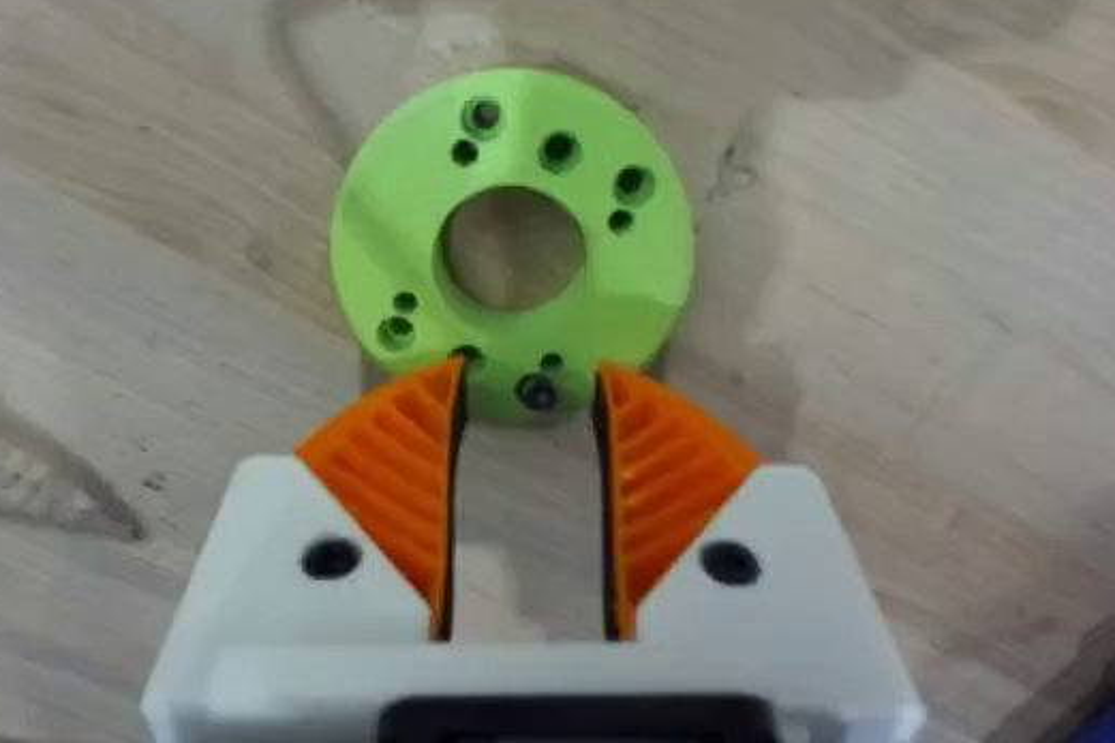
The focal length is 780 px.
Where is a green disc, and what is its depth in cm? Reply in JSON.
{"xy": [510, 125], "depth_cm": 17.6}
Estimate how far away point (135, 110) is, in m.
0.197
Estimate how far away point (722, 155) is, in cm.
19.6
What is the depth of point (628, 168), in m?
0.182
